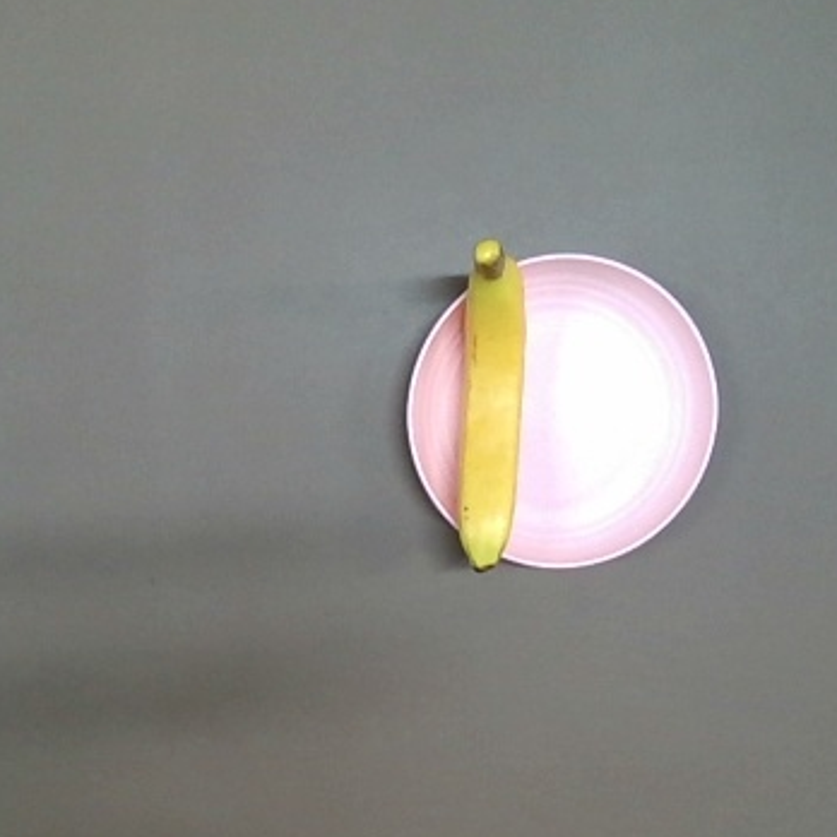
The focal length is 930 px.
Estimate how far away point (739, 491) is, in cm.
61.9
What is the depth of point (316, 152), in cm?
58.4
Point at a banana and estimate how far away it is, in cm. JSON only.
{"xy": [494, 304], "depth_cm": 53.4}
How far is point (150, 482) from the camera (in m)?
0.615
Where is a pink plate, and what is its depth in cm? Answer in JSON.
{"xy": [616, 441], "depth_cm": 60.4}
